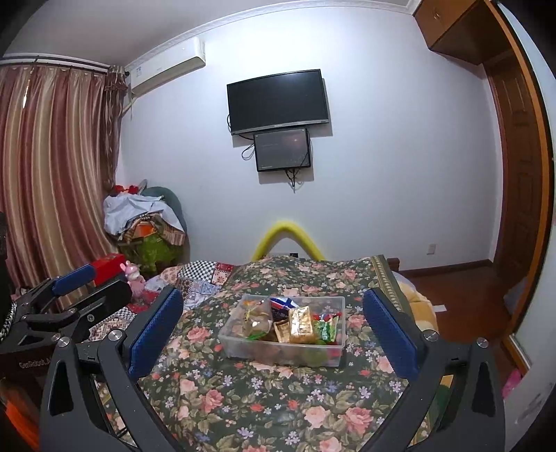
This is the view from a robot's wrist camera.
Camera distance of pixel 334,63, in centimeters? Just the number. 121.5
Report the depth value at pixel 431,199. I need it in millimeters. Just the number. 1358
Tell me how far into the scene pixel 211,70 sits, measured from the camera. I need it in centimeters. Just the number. 141.5
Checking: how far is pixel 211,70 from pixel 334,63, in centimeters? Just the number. 102.0
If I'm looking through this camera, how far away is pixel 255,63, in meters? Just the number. 1.332
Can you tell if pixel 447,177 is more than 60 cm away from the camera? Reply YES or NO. YES
